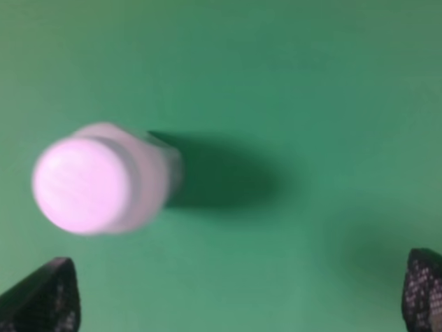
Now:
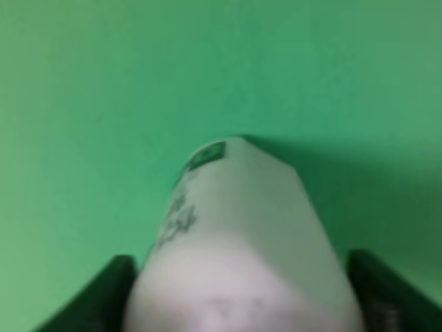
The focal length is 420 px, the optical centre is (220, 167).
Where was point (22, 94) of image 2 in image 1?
[29, 111]
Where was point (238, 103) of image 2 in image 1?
[154, 112]
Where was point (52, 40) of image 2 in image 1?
[49, 81]
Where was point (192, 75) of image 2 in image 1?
[128, 97]
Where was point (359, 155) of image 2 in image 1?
[225, 140]
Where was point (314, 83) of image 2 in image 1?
[196, 100]
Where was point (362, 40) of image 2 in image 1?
[219, 77]
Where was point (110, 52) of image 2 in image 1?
[82, 87]
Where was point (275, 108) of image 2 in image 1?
[175, 115]
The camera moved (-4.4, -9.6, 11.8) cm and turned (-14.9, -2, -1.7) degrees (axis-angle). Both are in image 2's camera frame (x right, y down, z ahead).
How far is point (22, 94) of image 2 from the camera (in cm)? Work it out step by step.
Match in image 1: (29, 111)
Lens distortion: small
Without the rotation = (29, 111) rotated by (14.9, 2, 1.7) degrees = (37, -11)
Parallax in y = -11 − 94 = -105 px
Pixels from centre = -11 − 167 = -178 px
Depth = (focal length × move down − pixels from centre × move ahead) / parallax = (420 × (-9.6) − (-178) × 11.8) / (-105) = (-4032 − (-2100.4)) / (-105) = -1931.6 / (-105) = 18.4 cm
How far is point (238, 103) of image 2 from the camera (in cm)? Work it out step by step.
Match in image 1: (154, 112)
Lens distortion: small
Without the rotation = (154, 112) rotated by (14.9, 2, 1.7) degrees = (168, -7)
Parallax in y = -7 − 103 = -110 px
Pixels from centre = -7 − 167 = -174 px
Depth = (focal length × move down − pixels from centre × move ahead) / parallax = (420 × (-9.6) − (-174) × 11.8) / (-110) = (-4032 − (-2053.2)) / (-110) = -1978.8 / (-110) = 18.0 cm
